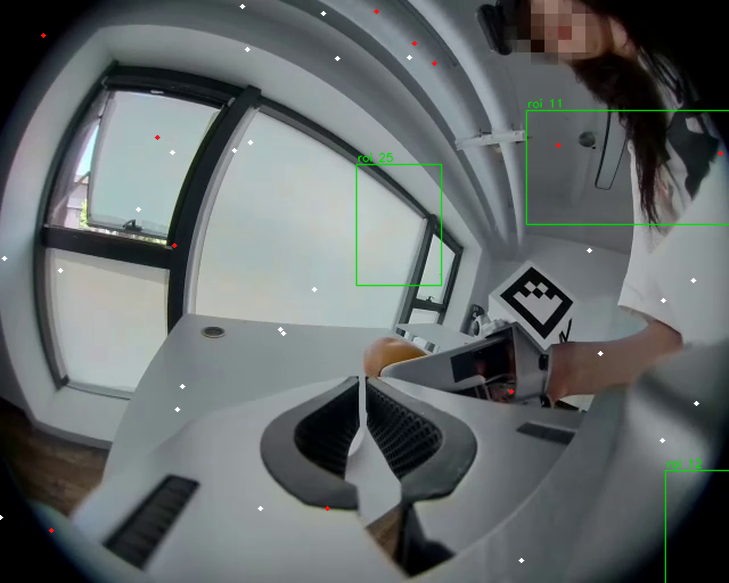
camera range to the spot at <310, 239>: 872 millimeters
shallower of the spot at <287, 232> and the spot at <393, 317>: the spot at <287, 232>
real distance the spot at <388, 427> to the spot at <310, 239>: 920 millimeters
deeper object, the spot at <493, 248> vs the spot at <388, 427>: the spot at <493, 248>
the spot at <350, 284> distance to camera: 1105 millimeters
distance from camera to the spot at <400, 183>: 1041 millimeters
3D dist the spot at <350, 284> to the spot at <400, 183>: 763 millimeters
